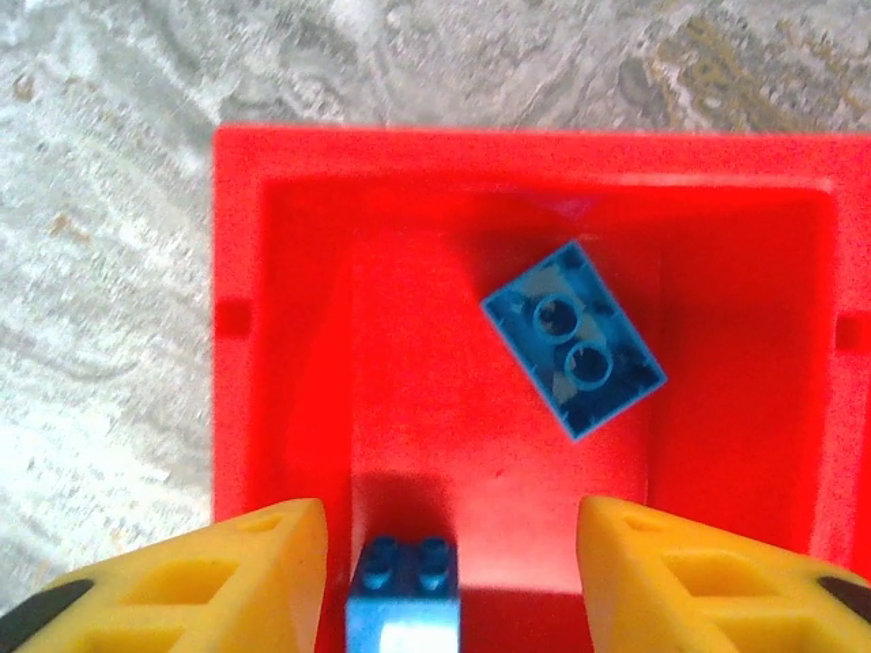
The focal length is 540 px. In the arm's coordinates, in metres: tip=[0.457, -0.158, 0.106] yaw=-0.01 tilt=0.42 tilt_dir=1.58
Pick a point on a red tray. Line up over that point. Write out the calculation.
Red tray: pixel (373, 395)
Going straight down, the gripper lands at: (451, 428)
Gap right in the image ≈ -0.025 m
Gap up in the image ≈ 0.011 m
Image right, in the arm's axes = (cos(yaw), sin(yaw)) = (cos(-0.01), sin(-0.01)) = (1.000, -0.010)
Image up, in the arm's axes = (-sin(yaw), cos(yaw)) = (0.010, 1.000)
Move = gap right * image right + gap up * image up = -0.025 * (1.000, -0.010) + 0.011 * (0.010, 1.000) = (-0.025, 0.011) m
New position = tip + move = (0.457, -0.158) + (-0.025, 0.011) = (0.432, -0.147) m
Length of the move = sqrt((-0.025)^2 + 0.011^2) = 0.027 m
Lined up before the move (within 0.02 m)? 0.027 >= 0.02, so no
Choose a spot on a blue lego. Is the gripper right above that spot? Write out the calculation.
Blue lego: pixel (566, 329)
Going straight down, the gripper lands at: (451, 428)
Gap right in the image ≈ 0.033 m
Gap up in the image ≈ 0.032 m
Image right, in the arm's axes = (cos(yaw), sin(yaw)) = (cos(-0.01), sin(-0.01)) = (1.000, -0.010)
Image up, in the arm's axes = (-sin(yaw), cos(yaw)) = (0.010, 1.000)
Move = gap right * image right + gap up * image up = 0.033 * (1.000, -0.010) + 0.032 * (0.010, 1.000) = (0.033, 0.032) m
New position = tip + move = (0.457, -0.158) + (0.033, 0.032) = (0.490, -0.126) m
Length of the move = sqrt(0.033^2 + 0.032^2) = 0.046 m
Lined up (within 0.02 m)? 0.046 >= 0.02, so no
